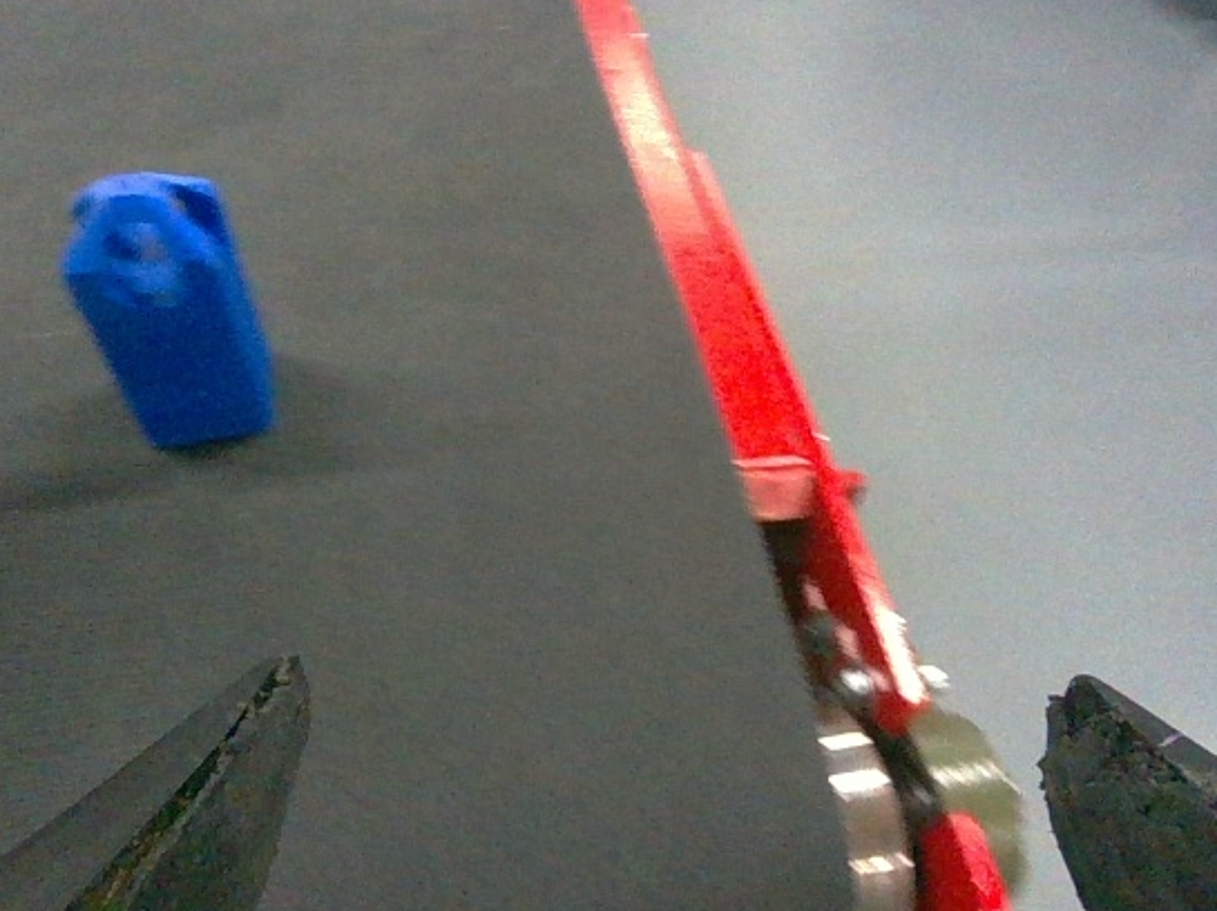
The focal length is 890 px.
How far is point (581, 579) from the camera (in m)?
0.306
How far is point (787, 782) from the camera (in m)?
0.268
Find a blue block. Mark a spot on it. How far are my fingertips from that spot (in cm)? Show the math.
Where the fingertips would meet: at (669, 678), depth ≈ 10.1 cm
Blue block: at (152, 269), depth ≈ 28.2 cm
Ahead = object depth − fingertip depth = 28.2 − 10.1 = 18.1 cm
Right of the fingertips ≈ -14.8 cm
Down from the fingertips ≈ -8.9 cm
Total distance = √(ahead² + right² + down²) = √(18.1² + (-14.8)² + (-8.9)²) = 25.0 cm
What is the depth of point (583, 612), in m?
0.298
